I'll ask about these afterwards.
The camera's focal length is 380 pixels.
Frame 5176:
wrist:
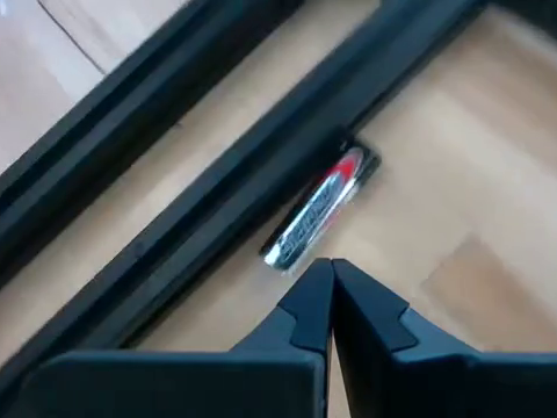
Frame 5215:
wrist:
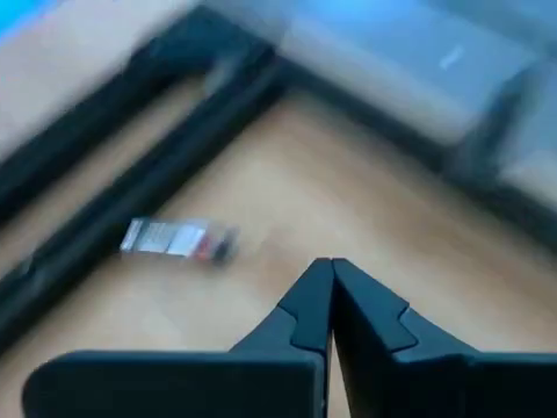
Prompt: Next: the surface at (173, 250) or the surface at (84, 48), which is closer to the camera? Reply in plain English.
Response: That's the surface at (173, 250).

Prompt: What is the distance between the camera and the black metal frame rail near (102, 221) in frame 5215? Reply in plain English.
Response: That's 170 millimeters.

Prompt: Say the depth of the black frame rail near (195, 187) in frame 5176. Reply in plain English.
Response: Close to 120 millimeters.

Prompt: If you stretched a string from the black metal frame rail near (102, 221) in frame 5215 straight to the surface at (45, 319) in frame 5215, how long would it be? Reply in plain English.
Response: Approximately 48 millimeters.

